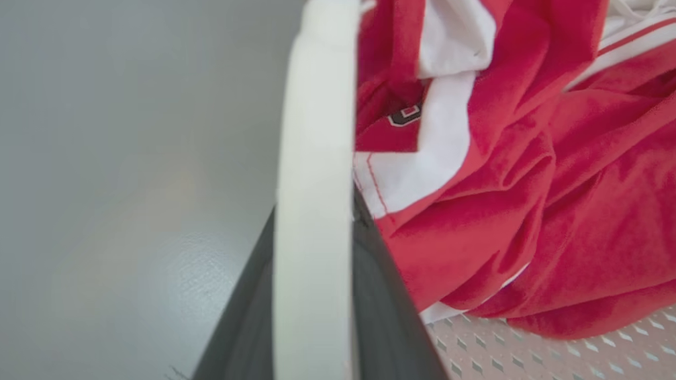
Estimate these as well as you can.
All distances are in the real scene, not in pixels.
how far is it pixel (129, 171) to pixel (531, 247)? roughly 22.3 centimeters
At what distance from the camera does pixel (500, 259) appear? roughly 17.6 centimeters
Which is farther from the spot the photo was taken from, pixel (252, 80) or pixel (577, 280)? pixel (577, 280)
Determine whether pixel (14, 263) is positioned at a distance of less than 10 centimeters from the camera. no
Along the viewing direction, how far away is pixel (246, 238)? roughly 19.5 centimeters
